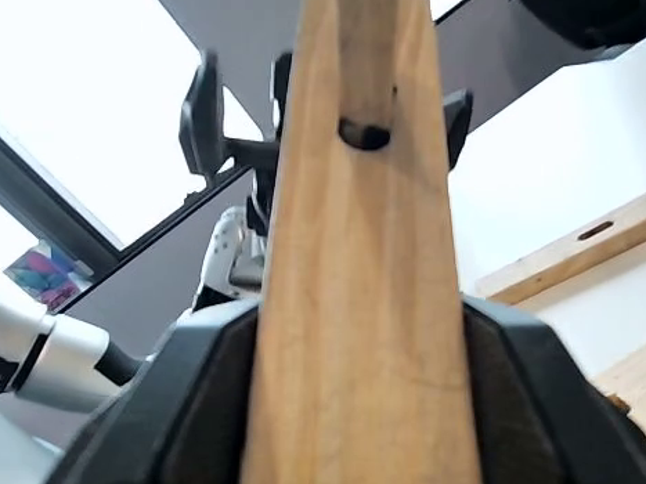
(1) i need the depth for the surface at x=208, y=322
Give it in cm.
Solution: Approx. 7.6 centimeters.
(2) What's the range from the camera to the surface at x=251, y=304? Give it in cm.
Solution: Approx. 8.8 centimeters.
(3) Length of the straight line joining the surface at x=208, y=322 and the surface at x=277, y=375? Give it in cm.
Solution: Approx. 1.6 centimeters.
(4) is the camera less than 5.1 centimeters away from the surface at x=475, y=299
Answer yes or no.
Solution: No.
